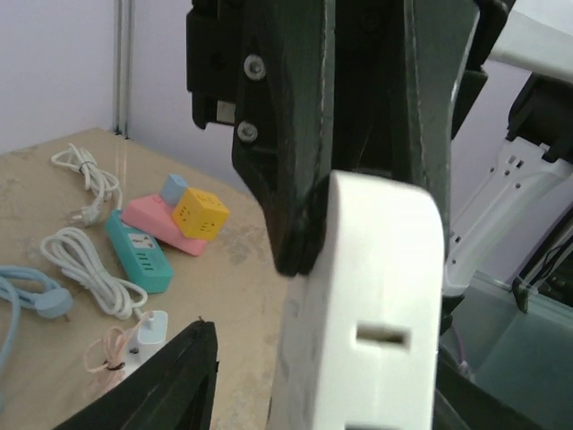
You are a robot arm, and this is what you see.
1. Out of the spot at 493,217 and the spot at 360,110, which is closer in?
The spot at 360,110.
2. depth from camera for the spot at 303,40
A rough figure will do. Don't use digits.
Seventy-one millimetres.
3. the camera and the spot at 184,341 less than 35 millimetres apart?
No.
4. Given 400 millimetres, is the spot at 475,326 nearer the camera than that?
No.
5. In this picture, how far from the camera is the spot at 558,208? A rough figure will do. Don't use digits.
Six hundred sixty-seven millimetres.
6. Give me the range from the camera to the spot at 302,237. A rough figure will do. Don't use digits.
Fifty-five millimetres.
